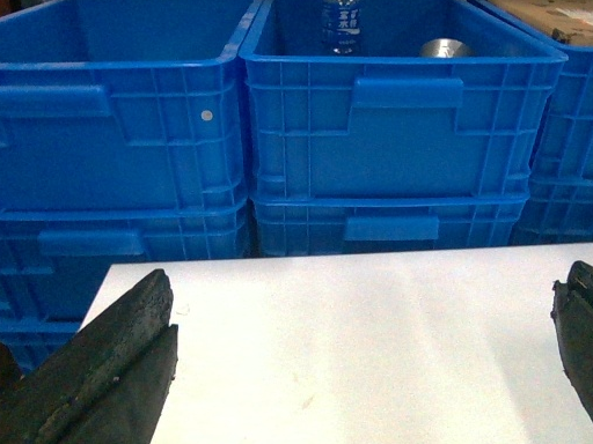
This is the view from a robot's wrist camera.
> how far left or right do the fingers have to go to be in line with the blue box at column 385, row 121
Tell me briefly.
Close to 5.3 centimeters to the right.
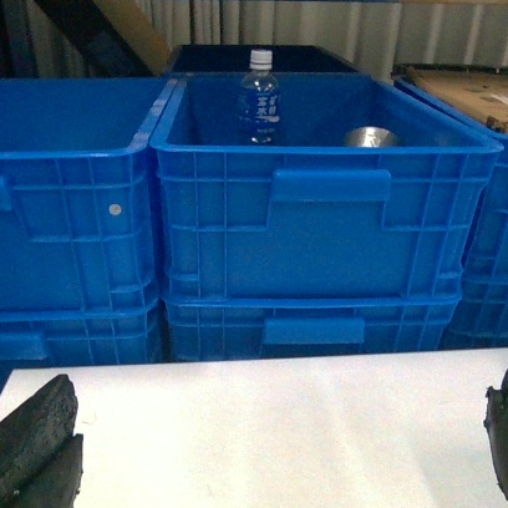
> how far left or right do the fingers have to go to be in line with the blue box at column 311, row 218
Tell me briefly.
Close to 5.9 centimeters to the right.
